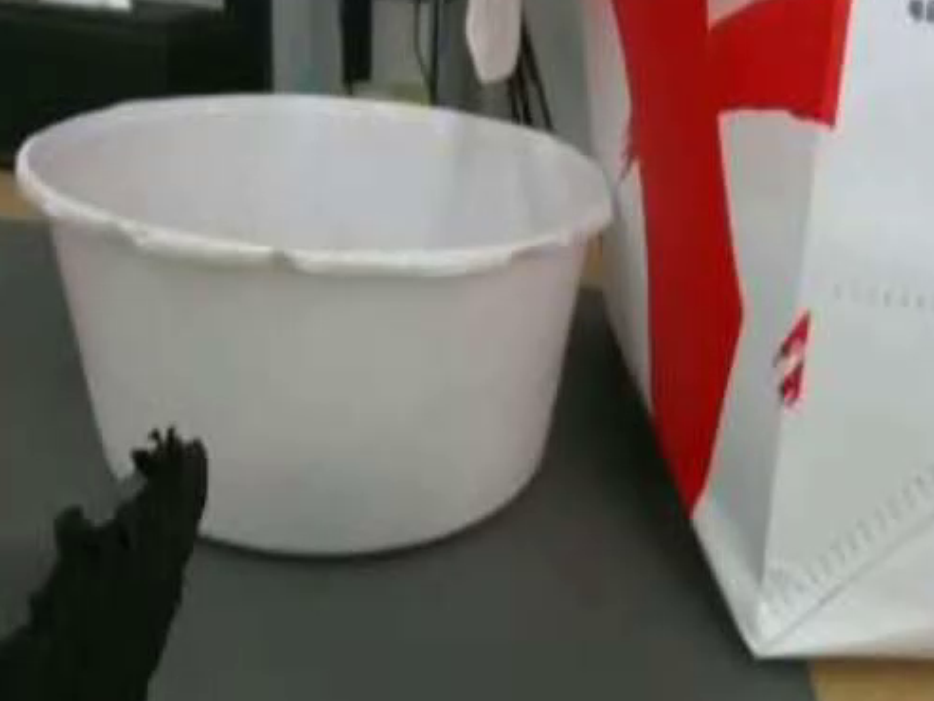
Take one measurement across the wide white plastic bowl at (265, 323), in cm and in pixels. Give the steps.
Physical span ≈ 18.1 cm
Edges: (70, 316), (565, 334)
Span in pixels = sqrt((565 - 70)^2 + (334 - 316)^2) = 495 px
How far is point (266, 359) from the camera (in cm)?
30.0
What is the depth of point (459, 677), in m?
0.300
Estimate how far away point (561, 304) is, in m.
0.347
